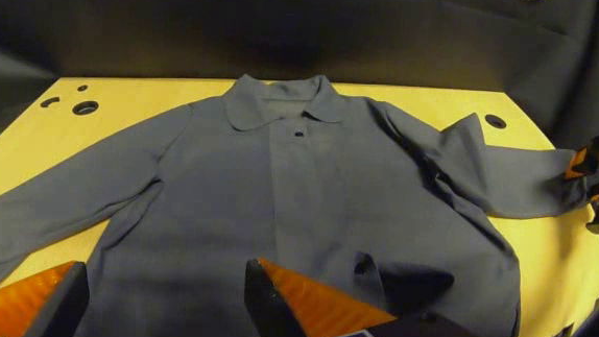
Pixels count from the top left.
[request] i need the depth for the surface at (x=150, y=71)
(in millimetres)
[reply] About 587 mm
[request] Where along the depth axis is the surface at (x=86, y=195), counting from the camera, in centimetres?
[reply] About 36.0 cm
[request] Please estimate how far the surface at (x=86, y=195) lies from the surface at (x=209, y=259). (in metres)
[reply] About 0.189 m
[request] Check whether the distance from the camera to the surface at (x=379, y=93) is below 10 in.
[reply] No
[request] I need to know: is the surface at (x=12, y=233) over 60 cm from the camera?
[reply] No
